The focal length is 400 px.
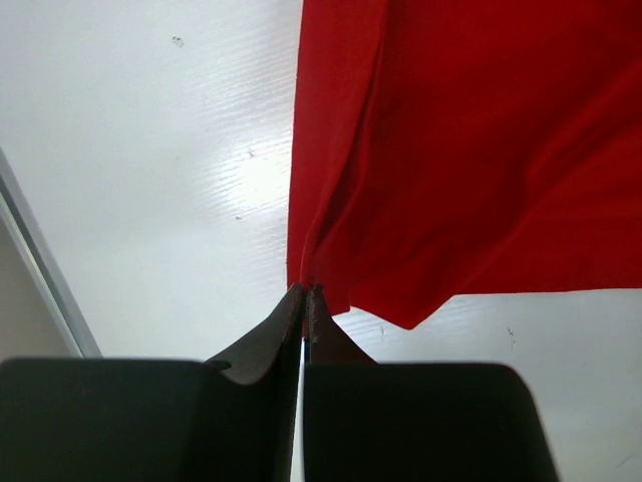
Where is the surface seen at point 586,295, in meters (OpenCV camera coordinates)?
(0.169, 0.032, 0.248)

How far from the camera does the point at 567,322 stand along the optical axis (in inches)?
10.03

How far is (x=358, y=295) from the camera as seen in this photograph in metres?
0.259

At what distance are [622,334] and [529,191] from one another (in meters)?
0.118

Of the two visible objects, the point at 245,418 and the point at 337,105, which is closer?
the point at 245,418

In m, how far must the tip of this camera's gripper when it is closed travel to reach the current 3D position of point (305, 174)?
0.119

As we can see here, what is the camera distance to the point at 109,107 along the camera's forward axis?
264 millimetres

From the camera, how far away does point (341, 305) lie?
0.263m

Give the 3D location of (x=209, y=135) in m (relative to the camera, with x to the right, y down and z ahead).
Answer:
(-0.074, -0.072, 0.258)

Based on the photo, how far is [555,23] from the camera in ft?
0.682

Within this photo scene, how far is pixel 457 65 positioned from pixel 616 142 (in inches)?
3.81

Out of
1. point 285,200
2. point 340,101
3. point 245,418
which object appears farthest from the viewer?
point 285,200

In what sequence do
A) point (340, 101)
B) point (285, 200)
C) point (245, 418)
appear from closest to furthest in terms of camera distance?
1. point (245, 418)
2. point (340, 101)
3. point (285, 200)

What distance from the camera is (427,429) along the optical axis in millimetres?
31

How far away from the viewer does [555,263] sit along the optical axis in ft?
0.789

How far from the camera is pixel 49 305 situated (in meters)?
0.318

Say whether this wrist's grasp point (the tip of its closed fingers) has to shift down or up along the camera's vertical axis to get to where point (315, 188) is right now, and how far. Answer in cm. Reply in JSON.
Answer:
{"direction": "up", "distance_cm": 5.3}

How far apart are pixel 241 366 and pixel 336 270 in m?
0.181

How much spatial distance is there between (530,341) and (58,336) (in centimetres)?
36.5

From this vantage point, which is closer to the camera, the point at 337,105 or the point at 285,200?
the point at 337,105

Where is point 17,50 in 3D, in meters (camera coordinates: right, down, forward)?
(-0.205, -0.131, 0.263)

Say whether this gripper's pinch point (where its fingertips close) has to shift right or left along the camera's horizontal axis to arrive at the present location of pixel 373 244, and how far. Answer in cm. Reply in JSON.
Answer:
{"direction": "right", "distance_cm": 3.9}

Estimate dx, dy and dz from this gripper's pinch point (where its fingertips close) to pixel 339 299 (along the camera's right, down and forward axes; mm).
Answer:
(18, 20, 111)

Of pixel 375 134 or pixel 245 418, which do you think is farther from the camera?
pixel 375 134

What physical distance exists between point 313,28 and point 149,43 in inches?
4.24

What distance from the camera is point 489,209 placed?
0.237 meters

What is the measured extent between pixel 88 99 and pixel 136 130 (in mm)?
39
